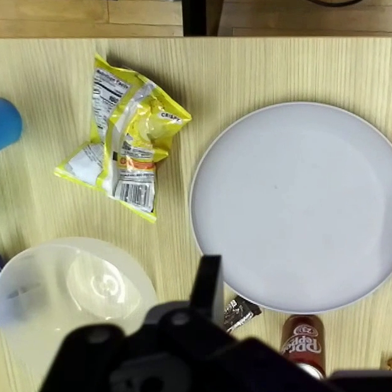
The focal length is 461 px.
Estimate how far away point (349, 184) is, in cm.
53.5
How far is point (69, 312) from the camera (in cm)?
64.6
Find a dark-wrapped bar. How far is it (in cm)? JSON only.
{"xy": [240, 312], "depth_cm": 59.4}
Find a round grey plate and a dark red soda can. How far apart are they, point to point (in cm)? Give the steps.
Round grey plate: at (304, 206), depth ≈ 55.2 cm
Dark red soda can: at (304, 340), depth ≈ 54.8 cm
Difference across the image ≈ 16.1 cm
Depth difference = 55.2 − 54.8 = 0.4 cm
Distance = √(difference across the image² + depth difference²) = √(16.1² + 0.4²) = 16.1 cm
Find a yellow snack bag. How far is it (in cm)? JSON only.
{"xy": [126, 139], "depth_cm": 51.2}
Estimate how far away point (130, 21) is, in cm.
119.3
